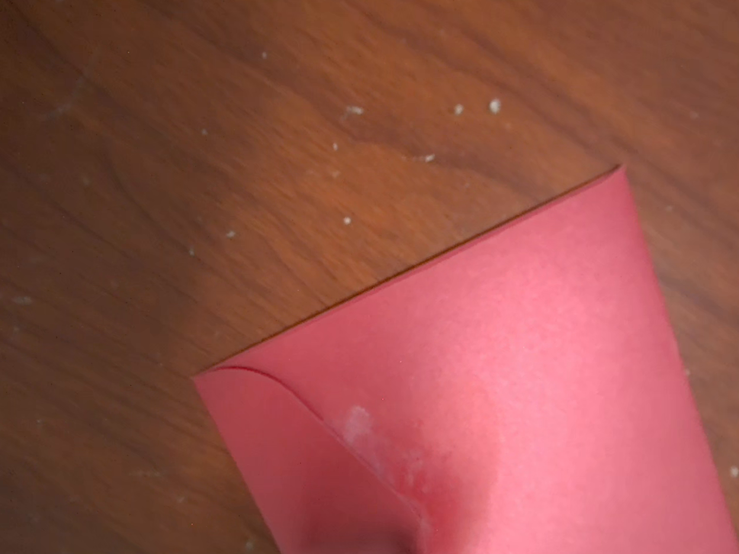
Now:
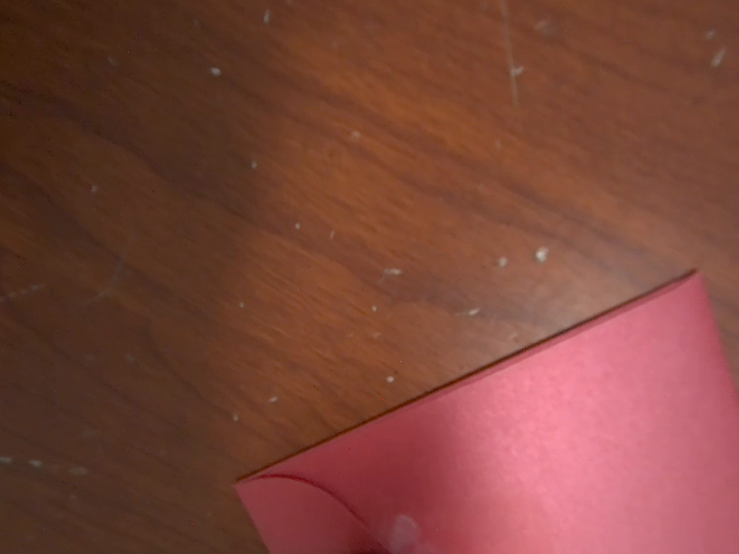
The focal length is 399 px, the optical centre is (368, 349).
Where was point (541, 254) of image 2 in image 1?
[494, 104]
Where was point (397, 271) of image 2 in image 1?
[359, 110]
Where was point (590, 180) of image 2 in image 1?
[542, 36]
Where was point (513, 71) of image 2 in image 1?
out of view
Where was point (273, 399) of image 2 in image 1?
[230, 234]
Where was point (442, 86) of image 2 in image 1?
out of view
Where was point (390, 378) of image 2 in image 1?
[347, 219]
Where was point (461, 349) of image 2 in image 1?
[416, 194]
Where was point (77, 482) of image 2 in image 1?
[21, 312]
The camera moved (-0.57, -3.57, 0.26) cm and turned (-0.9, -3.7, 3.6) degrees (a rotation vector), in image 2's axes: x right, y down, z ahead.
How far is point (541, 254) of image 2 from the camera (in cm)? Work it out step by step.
Same point in image 1: (494, 104)
Lens distortion: small, but non-square pixels can throw off triangulation
Depth by eye ≈ 8.3 cm
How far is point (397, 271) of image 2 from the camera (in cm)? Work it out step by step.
Same point in image 1: (359, 110)
Lens distortion: small, but non-square pixels can throw off triangulation
Depth by eye ≈ 8.6 cm
